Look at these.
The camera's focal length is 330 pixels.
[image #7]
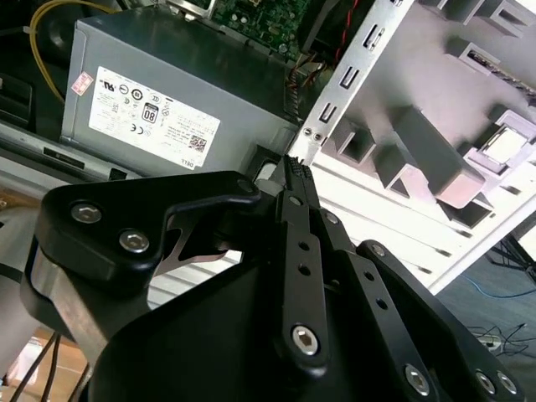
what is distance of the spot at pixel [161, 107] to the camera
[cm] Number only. 20.6
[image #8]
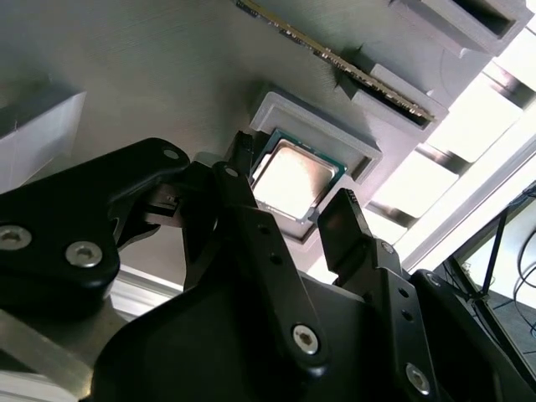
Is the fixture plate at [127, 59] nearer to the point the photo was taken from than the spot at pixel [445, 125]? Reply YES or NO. YES
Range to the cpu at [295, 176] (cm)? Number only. 14.8
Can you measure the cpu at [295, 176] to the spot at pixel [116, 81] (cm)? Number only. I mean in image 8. 8.6
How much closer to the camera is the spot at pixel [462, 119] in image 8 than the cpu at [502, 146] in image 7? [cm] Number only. 19.9
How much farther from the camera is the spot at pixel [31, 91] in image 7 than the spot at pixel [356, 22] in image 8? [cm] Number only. 8.3
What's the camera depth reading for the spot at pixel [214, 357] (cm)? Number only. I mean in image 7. 6.1
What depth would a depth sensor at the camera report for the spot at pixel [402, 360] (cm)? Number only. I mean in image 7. 6.7
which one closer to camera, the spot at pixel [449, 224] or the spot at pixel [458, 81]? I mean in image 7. spot at pixel [458, 81]
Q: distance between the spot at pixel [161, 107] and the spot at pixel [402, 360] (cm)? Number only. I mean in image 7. 19.0
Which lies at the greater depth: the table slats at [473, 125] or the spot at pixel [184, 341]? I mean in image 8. table slats at [473, 125]
